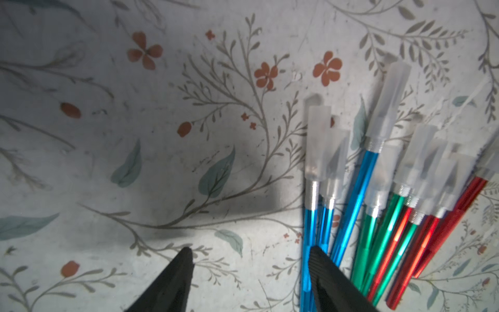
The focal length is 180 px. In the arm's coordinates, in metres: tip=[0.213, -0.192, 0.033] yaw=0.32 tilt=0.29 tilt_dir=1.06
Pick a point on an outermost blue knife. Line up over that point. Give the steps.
Outermost blue knife: at (310, 224)
Going straight down, the gripper lands at: (242, 230)
Gap right in the picture ≈ 0.044 m
Gap up in the picture ≈ 0.002 m
Picture right, in the arm's axes = (cos(yaw), sin(yaw)) = (cos(0.32), sin(0.32)) = (0.949, 0.315)
Picture up, in the arm's axes = (-sin(yaw), cos(yaw)) = (-0.315, 0.949)
Move = gap right × picture right + gap up × picture up = 0.044 × (0.949, 0.315) + 0.002 × (-0.315, 0.949) = (0.041, 0.016) m
New position = tip + move = (0.213, -0.192) + (0.041, 0.016) = (0.254, -0.176) m
Length of the move = √(0.041² + 0.016²) = 0.044 m
Lined up before moving (within 0.02 m)? 0.044 ≥ 0.02, so no
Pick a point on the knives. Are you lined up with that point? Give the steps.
Knives: at (369, 225)
Going straight down, the gripper lands at: (242, 230)
Gap right in the picture ≈ 0.092 m
Gap up in the picture ≈ -0.004 m
Picture right, in the arm's axes = (cos(yaw), sin(yaw)) = (cos(0.32), sin(0.32)) = (0.949, 0.315)
Picture up, in the arm's axes = (-sin(yaw), cos(yaw)) = (-0.315, 0.949)
Move = gap right × picture right + gap up × picture up = 0.092 × (0.949, 0.315) + (-0.004) × (-0.315, 0.949) = (0.089, 0.025) m
New position = tip + move = (0.213, -0.192) + (0.089, 0.025) = (0.302, -0.167) m
Length of the move = √(0.089² + 0.025²) = 0.092 m
Lined up (within 0.02 m)? 0.092 ≥ 0.02, so no
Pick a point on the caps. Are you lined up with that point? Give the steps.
Caps: at (319, 146)
Going straight down, the gripper lands at: (242, 230)
Gap right in the picture ≈ 0.045 m
Gap up in the picture ≈ 0.051 m
Picture right, in the arm's axes = (cos(yaw), sin(yaw)) = (cos(0.32), sin(0.32)) = (0.949, 0.315)
Picture up, in the arm's axes = (-sin(yaw), cos(yaw)) = (-0.315, 0.949)
Move = gap right × picture right + gap up × picture up = 0.045 × (0.949, 0.315) + 0.051 × (-0.315, 0.949) = (0.027, 0.063) m
New position = tip + move = (0.213, -0.192) + (0.027, 0.063) = (0.240, -0.129) m
Length of the move = √(0.027² + 0.063²) = 0.069 m
Lined up (within 0.02 m)? 0.069 ≥ 0.02, so no
